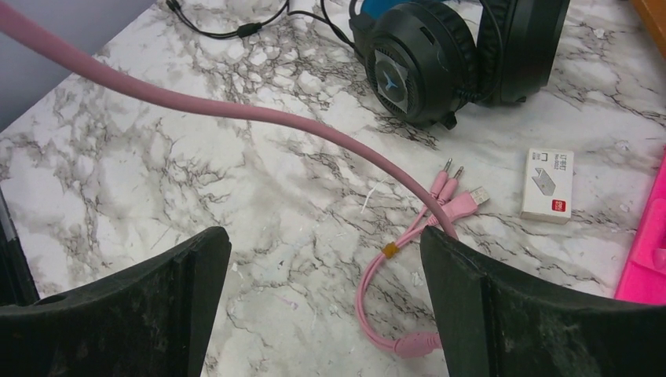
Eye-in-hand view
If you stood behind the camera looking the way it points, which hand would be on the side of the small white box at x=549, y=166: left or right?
right
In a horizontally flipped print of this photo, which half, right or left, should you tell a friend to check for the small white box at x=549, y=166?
left
